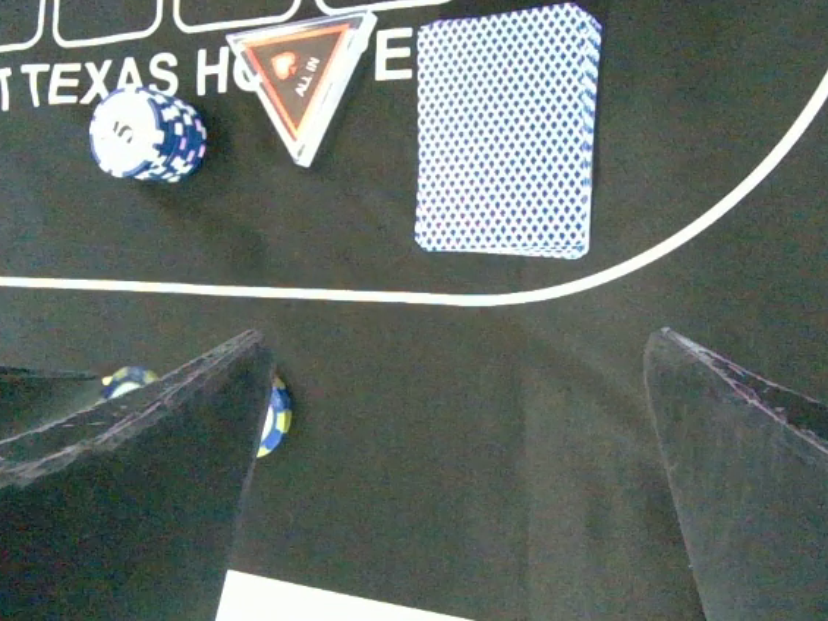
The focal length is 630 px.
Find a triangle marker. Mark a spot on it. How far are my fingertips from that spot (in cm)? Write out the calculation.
Where the fingertips would meet: at (455, 346), depth: about 14.9 cm
Triangle marker: at (299, 57), depth: about 27.5 cm
Ahead = object depth - fingertip depth = 27.5 - 14.9 = 12.6 cm
Right of the fingertips: about -6.9 cm
Down from the fingertips: about -11.1 cm
Straight-line distance = sqrt(ahead^2 + right^2 + down^2) = sqrt(12.6^2 + (-6.9)^2 + (-11.1)^2) = 18.2 cm
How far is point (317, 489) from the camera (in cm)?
28.0
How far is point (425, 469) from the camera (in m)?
0.264
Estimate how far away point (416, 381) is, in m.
0.266
